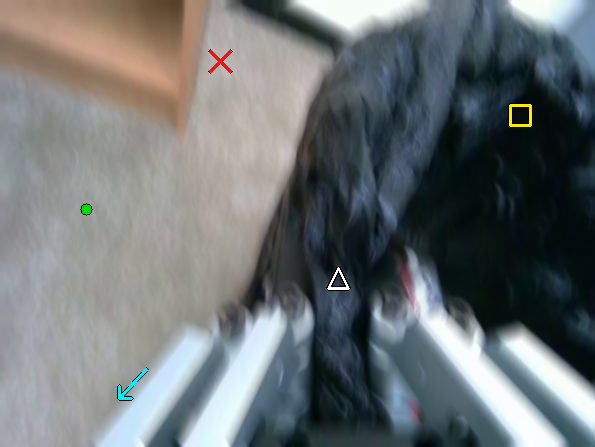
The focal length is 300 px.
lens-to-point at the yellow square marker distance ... 7 inches
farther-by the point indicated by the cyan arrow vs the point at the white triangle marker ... 10 inches
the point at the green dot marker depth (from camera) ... 16 inches
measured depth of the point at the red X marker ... 24 inches
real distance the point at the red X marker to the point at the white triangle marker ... 23 inches
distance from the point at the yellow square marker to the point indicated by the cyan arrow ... 17 inches
